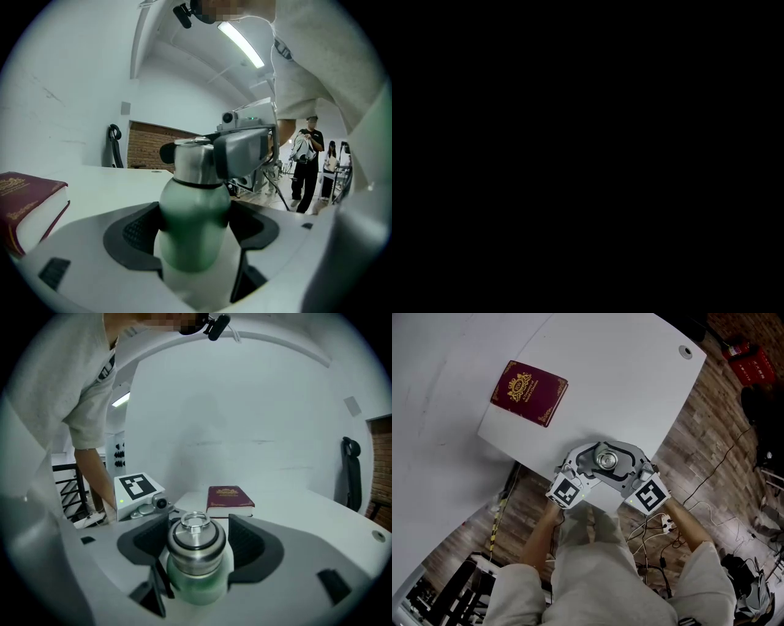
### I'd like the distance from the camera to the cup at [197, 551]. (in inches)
2.1

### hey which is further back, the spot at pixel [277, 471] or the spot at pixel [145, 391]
spot at pixel [145, 391]

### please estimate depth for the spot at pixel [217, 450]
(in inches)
20.1

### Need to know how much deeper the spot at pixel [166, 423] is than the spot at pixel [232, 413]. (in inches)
4.1

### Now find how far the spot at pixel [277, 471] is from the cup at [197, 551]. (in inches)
23.6

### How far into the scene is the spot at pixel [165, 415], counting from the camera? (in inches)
22.4

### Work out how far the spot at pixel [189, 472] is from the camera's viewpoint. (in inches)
22.2

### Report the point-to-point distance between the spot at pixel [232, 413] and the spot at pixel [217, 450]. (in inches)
9.4

